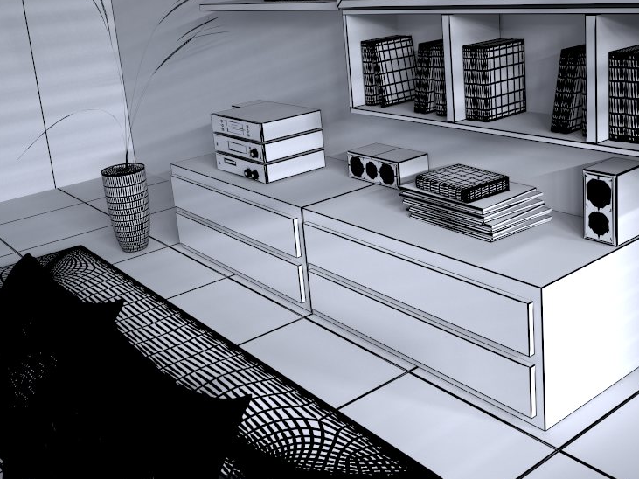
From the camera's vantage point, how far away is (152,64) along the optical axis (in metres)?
5.03

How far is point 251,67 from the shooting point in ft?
13.4

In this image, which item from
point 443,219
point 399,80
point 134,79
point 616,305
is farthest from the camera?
point 134,79

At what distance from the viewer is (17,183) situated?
17.1 ft

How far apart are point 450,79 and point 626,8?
0.70m

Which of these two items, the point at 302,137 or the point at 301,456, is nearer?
the point at 301,456

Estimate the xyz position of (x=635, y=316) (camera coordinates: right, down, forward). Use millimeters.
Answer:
(1012, 245, 2503)

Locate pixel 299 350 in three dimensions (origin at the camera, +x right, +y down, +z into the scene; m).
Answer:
(-0.07, 0.40, 2.90)

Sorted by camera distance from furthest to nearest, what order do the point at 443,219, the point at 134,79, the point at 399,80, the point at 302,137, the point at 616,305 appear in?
the point at 134,79
the point at 302,137
the point at 399,80
the point at 443,219
the point at 616,305

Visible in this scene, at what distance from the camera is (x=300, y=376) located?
2733mm

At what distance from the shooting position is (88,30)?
17.2ft

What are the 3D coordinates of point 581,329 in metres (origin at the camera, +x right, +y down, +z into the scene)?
(0.78, 0.26, 2.32)

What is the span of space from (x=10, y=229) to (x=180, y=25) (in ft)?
5.15

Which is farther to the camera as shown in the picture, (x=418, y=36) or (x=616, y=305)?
(x=418, y=36)

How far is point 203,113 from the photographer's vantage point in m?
4.65

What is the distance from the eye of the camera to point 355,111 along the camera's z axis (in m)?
3.02

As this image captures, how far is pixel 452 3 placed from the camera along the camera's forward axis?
2.41 meters

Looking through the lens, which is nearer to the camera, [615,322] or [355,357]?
[615,322]

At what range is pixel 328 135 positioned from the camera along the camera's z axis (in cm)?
368

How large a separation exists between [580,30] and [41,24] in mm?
3862

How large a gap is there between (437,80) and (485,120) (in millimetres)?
240

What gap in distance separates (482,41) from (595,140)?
0.62 meters

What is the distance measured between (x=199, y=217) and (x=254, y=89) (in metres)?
0.80
